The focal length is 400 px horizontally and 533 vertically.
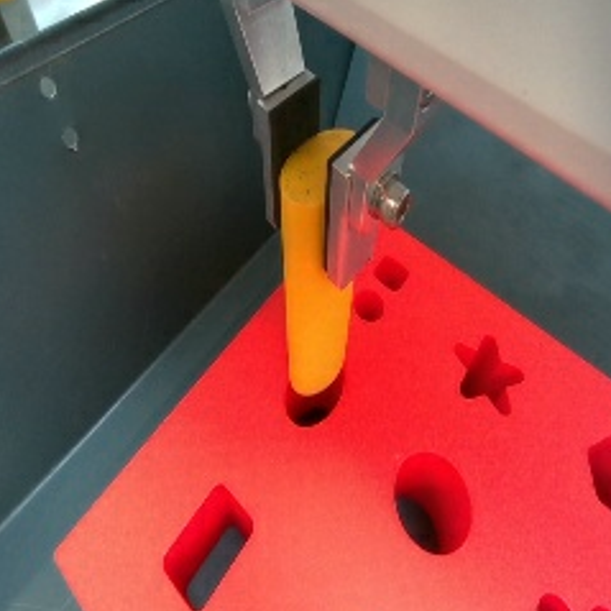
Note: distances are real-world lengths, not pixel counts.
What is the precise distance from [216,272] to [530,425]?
0.689 feet

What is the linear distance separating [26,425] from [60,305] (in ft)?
0.175

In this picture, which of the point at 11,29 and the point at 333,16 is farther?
the point at 11,29

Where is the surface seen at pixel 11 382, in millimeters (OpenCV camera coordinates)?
(-152, 30, 202)

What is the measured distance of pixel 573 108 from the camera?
2.40 inches

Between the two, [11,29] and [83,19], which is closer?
[83,19]

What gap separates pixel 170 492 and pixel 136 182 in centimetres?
13.2

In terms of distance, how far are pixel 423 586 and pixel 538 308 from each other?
0.611ft

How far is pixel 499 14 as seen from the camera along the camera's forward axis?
0.206ft

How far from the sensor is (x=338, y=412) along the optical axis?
0.661ft

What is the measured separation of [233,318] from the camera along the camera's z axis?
0.287 m

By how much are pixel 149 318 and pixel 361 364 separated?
139mm

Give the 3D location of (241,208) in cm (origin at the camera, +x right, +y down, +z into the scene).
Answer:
(-4.7, -5.4, 29.4)

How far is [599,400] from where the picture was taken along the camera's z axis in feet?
0.691

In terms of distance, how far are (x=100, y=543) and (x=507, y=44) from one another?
7.57 inches

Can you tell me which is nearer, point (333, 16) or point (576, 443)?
point (333, 16)

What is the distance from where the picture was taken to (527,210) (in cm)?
28.3

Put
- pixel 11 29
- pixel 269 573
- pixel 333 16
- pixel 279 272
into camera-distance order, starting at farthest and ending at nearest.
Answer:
pixel 279 272
pixel 11 29
pixel 269 573
pixel 333 16

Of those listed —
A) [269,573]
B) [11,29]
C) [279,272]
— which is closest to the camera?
[269,573]

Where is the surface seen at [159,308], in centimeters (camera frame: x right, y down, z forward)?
(-9.6, 0.1, 26.1)

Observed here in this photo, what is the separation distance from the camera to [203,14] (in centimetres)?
23.1

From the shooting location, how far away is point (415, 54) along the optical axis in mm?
74

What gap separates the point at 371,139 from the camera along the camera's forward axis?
115 mm
